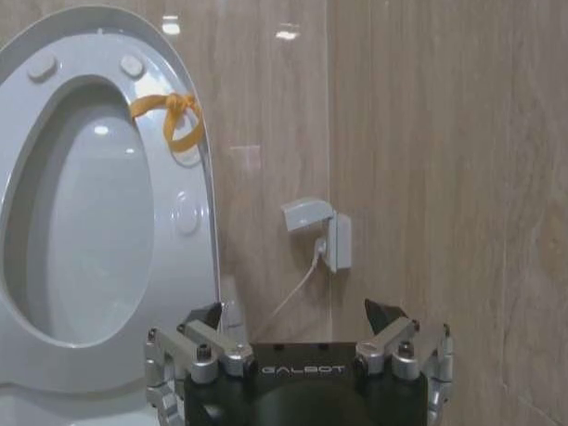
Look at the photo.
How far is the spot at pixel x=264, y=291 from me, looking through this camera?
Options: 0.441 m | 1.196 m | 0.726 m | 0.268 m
0.726 m
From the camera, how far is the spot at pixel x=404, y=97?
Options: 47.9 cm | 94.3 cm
47.9 cm
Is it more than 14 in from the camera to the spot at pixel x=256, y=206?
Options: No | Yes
Yes
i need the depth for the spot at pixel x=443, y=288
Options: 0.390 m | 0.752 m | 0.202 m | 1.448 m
0.390 m
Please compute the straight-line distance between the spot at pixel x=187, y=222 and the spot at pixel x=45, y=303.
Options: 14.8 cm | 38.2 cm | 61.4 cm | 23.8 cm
23.8 cm
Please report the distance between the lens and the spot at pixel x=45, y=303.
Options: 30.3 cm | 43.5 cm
43.5 cm
